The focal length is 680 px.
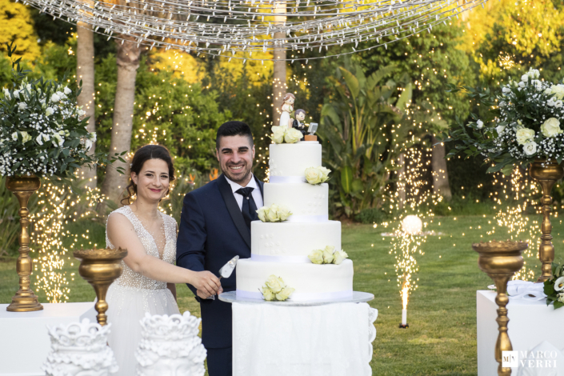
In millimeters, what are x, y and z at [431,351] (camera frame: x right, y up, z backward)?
(1596, -1745, -7215)

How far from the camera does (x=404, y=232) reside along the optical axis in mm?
14469

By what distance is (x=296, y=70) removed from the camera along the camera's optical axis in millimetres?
21609

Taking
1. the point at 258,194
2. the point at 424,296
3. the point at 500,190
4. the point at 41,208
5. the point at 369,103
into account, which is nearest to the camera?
the point at 258,194

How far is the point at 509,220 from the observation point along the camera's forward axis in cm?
1678

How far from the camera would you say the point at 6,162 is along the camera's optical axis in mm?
4500

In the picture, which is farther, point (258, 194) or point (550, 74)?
point (550, 74)

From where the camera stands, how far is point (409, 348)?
7348 millimetres

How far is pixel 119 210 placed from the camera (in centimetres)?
456

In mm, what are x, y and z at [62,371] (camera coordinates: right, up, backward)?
(-797, -665, -2451)

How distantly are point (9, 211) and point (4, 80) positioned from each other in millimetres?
4394

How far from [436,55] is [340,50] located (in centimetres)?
268

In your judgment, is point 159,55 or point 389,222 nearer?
point 389,222

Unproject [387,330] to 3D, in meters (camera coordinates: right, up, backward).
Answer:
(1.26, -1.69, -8.07)

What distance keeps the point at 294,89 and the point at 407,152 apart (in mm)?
3807

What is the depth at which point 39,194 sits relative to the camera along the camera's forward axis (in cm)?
1147

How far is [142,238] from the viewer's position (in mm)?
4465

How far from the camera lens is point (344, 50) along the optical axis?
1830 centimetres

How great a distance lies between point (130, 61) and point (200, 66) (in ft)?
32.3

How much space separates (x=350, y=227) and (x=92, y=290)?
24.1ft

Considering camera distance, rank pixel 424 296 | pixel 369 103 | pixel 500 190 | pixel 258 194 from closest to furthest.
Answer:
pixel 258 194
pixel 424 296
pixel 369 103
pixel 500 190

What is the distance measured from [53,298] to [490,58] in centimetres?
1453
